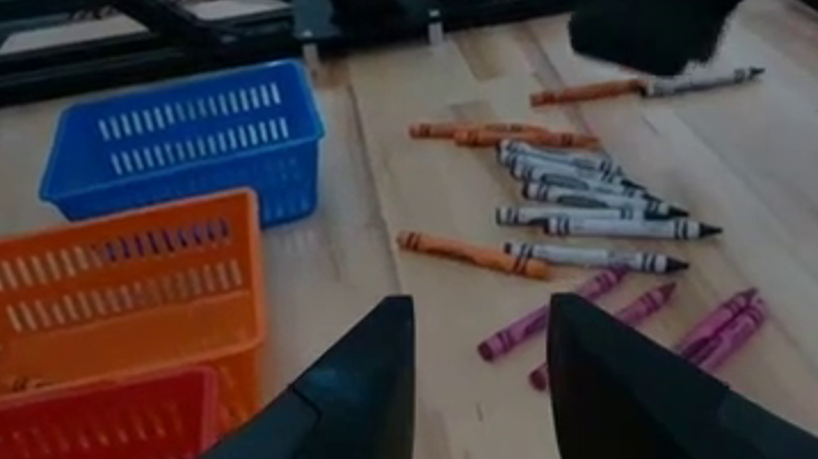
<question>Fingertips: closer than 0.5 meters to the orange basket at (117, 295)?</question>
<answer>Yes</answer>
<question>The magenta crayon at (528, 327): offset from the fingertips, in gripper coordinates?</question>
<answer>0.045 meters to the right; 0.123 meters down; 0.207 meters forward</answer>
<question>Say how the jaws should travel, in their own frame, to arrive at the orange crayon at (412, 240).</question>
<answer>0.009 meters to the left; 0.110 meters down; 0.276 meters forward</answer>
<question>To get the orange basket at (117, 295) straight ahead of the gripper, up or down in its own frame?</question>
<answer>Down</answer>
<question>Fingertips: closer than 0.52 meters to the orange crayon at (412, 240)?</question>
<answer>Yes</answer>
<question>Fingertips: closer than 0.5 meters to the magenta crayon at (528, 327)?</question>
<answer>Yes</answer>
